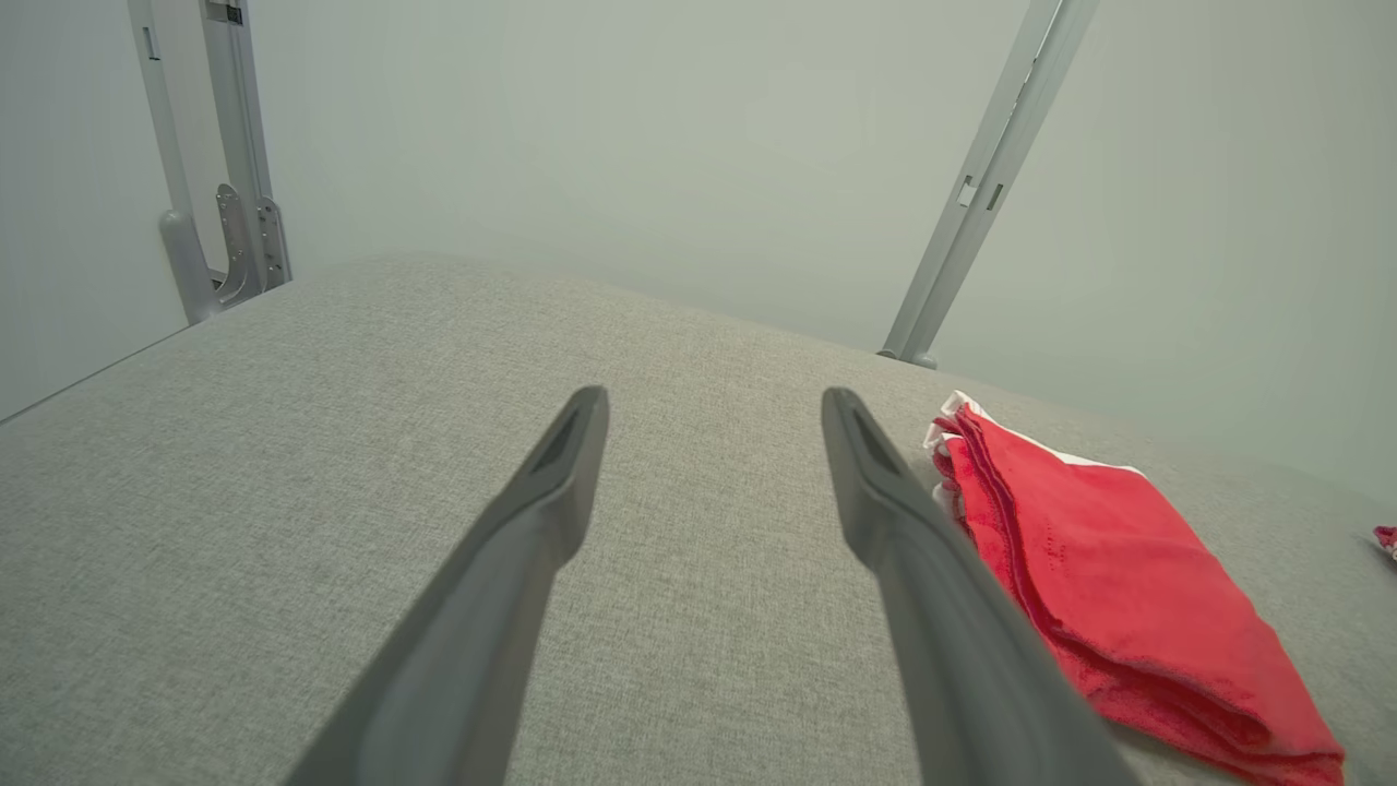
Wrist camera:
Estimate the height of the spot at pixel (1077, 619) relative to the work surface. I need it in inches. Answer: Its height is 1.7 inches.
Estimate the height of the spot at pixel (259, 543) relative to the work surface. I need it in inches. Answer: It's 0.0 inches up.
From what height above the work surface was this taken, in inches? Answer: It's 8.0 inches up.
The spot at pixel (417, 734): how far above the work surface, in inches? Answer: Its height is 5.5 inches.
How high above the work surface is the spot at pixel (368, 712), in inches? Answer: It's 5.5 inches up.
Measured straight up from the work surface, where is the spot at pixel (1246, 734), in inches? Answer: Its height is 0.9 inches.
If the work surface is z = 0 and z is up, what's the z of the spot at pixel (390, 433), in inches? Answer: Its height is 0.0 inches.
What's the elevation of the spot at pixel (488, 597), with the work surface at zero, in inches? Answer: Its height is 5.5 inches.
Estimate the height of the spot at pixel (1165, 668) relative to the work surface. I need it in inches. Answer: Its height is 1.5 inches.
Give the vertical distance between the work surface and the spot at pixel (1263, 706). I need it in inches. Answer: It's 1.4 inches up.
